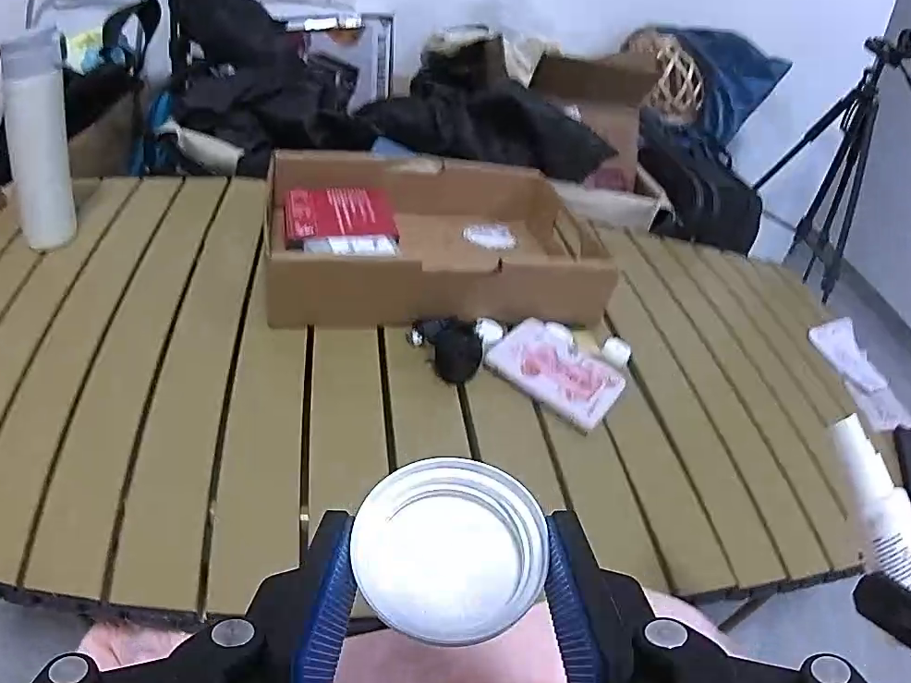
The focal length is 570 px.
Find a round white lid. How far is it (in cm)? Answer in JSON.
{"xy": [446, 564], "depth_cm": 10.9}
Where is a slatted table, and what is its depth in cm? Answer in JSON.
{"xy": [101, 384], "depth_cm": 35.9}
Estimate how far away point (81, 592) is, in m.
0.25
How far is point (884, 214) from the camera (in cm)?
190.9
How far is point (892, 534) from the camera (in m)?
0.15
